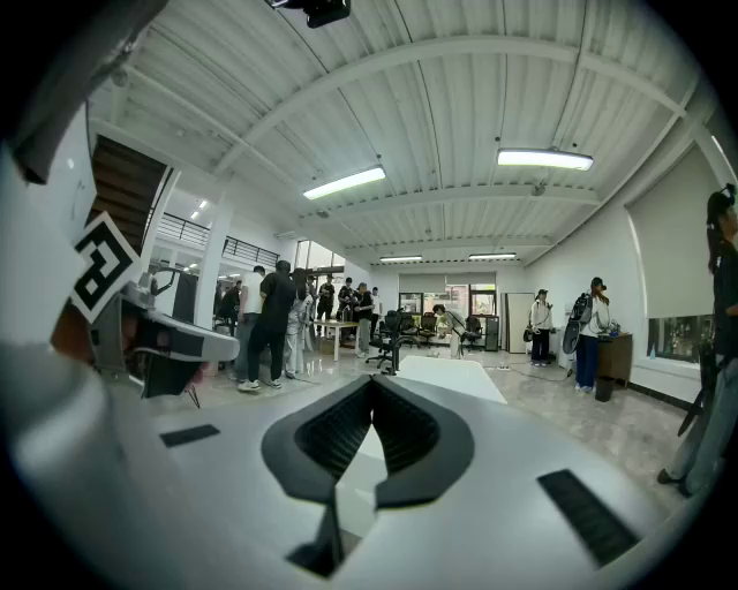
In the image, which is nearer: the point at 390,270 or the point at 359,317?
the point at 359,317

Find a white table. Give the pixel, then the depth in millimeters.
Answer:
(457, 376), 1181 millimeters

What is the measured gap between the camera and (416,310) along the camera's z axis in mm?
5395

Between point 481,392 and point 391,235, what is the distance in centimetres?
388.7

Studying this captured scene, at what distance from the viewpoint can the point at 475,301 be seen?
4787 millimetres

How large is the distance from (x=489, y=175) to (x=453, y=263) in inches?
135.40

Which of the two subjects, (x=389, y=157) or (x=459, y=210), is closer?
(x=389, y=157)

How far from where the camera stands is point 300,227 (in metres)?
3.531

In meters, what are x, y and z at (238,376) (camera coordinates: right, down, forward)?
(-1.723, 1.105, 1.809)

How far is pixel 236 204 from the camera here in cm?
223.9

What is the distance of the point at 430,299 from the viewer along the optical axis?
5248 mm

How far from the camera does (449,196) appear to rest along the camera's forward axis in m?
2.283

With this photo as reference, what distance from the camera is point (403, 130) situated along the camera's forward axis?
147.3cm

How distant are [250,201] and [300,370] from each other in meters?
2.936

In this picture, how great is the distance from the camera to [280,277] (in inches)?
76.34

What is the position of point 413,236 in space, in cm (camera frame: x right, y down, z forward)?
(105.8, -135.6, 413.7)

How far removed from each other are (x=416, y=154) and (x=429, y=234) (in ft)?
7.588

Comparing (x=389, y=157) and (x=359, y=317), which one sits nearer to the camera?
(x=389, y=157)
